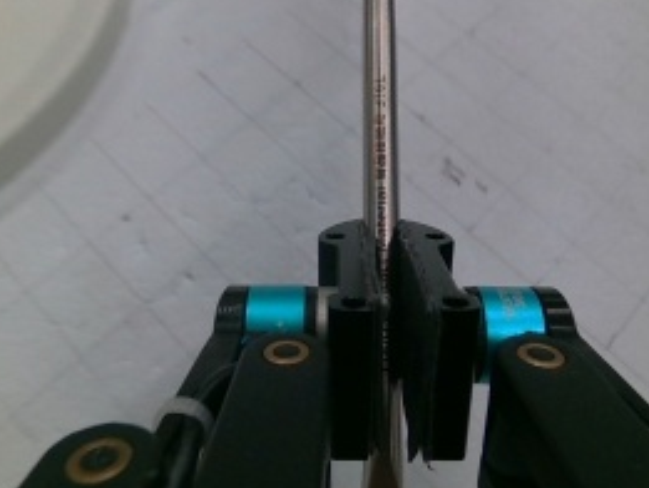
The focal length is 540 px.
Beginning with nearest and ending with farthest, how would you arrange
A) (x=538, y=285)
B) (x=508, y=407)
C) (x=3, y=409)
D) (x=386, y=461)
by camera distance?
(x=508, y=407)
(x=386, y=461)
(x=3, y=409)
(x=538, y=285)

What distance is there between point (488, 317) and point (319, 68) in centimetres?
12.0

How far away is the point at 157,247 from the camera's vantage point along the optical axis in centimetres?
14.8

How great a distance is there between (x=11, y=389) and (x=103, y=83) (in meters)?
0.093

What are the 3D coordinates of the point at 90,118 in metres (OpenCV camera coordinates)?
(-0.071, -0.038, 0.163)

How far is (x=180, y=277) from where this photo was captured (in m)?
0.146

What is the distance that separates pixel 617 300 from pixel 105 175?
150mm

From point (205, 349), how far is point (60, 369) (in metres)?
0.073

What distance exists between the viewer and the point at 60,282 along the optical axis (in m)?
0.143

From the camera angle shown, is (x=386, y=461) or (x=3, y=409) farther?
(x=3, y=409)

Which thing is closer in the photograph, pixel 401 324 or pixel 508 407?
pixel 508 407

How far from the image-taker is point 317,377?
0.067 meters

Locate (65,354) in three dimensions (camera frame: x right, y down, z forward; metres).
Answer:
(-0.065, 0.028, 0.136)

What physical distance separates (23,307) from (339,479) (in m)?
0.092

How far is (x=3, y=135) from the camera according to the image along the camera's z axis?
0.484ft

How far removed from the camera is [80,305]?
0.463ft

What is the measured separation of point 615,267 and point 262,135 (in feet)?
0.363

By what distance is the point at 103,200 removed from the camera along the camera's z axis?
0.153 meters

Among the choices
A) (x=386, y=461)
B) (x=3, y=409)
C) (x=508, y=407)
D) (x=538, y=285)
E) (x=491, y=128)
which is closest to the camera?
(x=508, y=407)

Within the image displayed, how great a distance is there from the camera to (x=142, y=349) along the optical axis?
138 millimetres

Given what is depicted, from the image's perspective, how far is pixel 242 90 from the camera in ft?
0.559

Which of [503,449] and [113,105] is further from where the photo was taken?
[113,105]

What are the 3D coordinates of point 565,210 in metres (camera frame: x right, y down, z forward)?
(0.072, -0.010, 0.161)
